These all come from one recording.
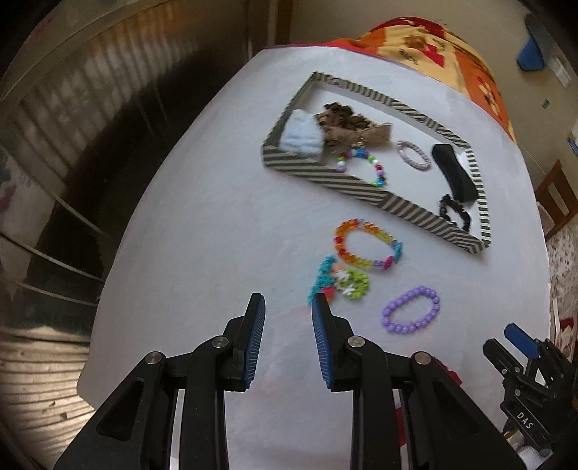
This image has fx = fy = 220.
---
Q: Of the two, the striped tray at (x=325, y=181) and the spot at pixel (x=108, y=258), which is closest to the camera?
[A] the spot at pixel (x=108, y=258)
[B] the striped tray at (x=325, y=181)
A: B
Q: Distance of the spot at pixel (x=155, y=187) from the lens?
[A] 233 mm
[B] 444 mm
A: A
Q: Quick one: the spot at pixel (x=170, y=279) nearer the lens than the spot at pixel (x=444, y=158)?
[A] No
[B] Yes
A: B
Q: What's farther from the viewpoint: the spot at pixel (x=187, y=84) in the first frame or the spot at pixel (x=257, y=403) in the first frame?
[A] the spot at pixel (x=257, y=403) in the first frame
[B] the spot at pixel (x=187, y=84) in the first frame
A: B
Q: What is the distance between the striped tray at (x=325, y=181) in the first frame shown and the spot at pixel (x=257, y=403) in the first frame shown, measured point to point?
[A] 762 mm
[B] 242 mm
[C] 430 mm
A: B
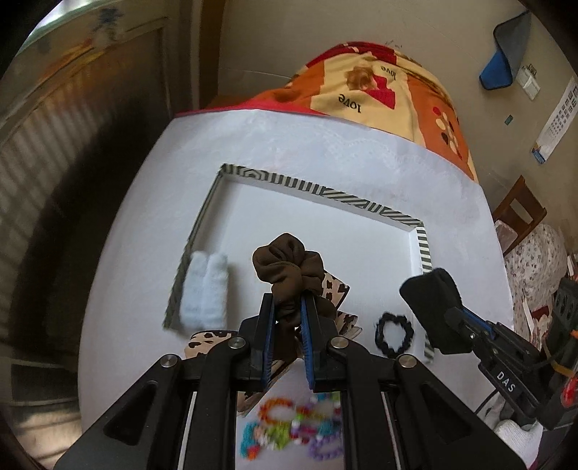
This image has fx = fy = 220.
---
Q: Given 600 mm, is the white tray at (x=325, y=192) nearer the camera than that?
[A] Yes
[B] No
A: A
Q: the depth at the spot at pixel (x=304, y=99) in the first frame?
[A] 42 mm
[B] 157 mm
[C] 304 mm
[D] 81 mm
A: C
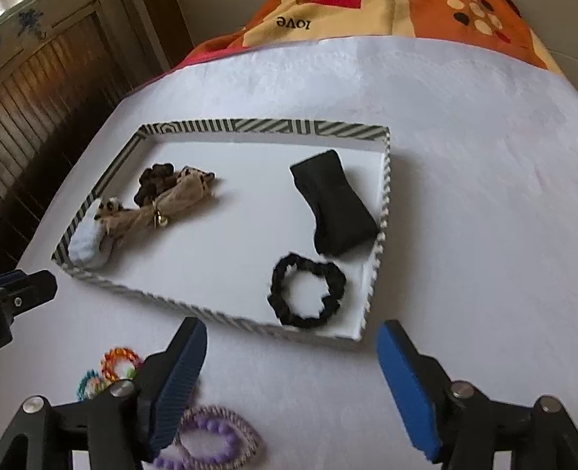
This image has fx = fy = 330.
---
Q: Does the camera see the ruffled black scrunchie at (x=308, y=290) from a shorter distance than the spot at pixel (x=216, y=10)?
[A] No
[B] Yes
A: B
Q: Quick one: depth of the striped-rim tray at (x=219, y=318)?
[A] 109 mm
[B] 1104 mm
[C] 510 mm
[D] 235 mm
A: D
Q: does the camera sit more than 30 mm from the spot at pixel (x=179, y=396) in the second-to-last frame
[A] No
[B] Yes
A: B
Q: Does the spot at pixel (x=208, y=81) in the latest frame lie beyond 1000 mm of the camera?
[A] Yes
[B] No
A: B
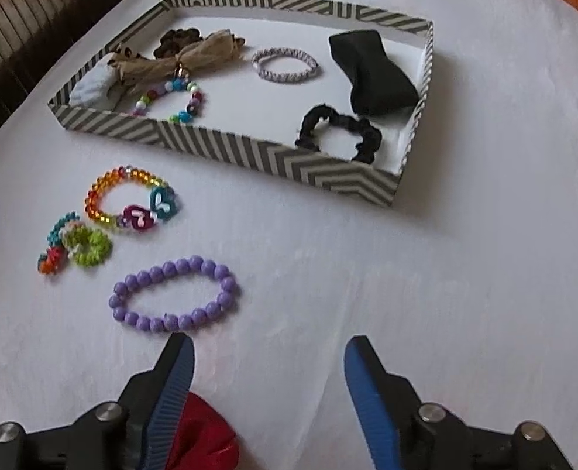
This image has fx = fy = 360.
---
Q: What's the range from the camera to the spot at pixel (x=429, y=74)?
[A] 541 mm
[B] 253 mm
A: B
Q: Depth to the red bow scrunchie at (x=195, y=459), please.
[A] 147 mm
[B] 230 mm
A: A
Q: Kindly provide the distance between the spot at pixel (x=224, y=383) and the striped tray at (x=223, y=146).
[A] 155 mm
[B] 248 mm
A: A
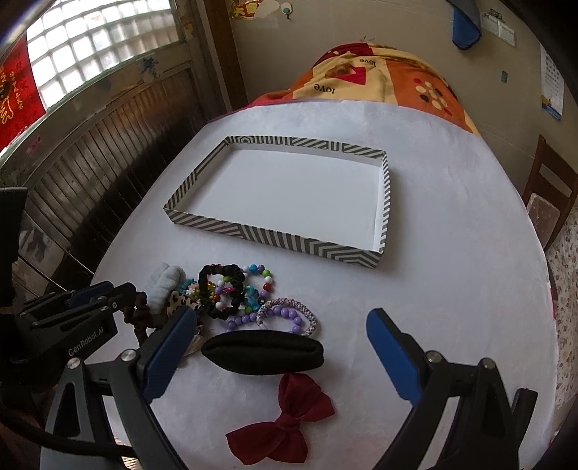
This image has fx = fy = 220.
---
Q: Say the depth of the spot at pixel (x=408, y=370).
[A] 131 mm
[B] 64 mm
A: B
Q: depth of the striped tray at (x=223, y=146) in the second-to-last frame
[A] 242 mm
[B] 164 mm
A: A
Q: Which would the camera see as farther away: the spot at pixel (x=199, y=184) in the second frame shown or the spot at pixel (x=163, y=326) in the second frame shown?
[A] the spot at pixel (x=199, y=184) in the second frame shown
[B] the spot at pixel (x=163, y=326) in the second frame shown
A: A
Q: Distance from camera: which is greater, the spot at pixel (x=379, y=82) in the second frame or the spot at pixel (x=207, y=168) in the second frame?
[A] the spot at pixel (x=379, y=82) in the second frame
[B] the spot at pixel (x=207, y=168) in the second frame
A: A
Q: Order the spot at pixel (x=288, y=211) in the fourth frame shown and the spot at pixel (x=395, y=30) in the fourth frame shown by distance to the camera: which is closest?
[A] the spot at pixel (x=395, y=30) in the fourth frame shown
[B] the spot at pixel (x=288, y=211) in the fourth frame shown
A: B
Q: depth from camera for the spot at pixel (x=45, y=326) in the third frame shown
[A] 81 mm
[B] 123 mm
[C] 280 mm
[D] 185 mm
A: C
